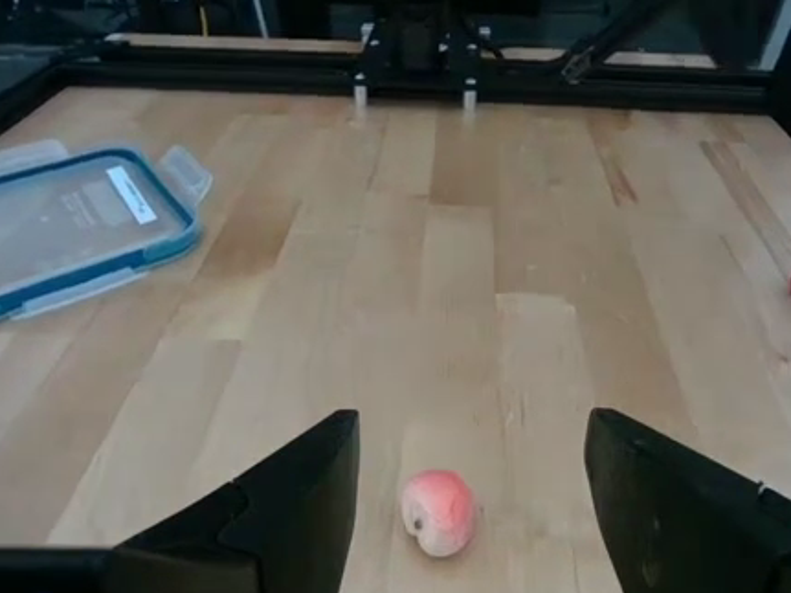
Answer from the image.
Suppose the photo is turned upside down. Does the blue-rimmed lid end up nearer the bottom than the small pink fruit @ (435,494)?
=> Yes
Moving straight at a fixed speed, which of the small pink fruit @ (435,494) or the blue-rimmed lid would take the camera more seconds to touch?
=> The blue-rimmed lid
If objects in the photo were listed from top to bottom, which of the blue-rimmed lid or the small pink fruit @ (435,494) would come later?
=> The small pink fruit
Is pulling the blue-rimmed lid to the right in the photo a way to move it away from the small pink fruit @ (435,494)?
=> No
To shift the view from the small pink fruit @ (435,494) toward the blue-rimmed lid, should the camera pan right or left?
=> Left
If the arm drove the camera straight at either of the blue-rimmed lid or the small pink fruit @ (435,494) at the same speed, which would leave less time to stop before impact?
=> The small pink fruit
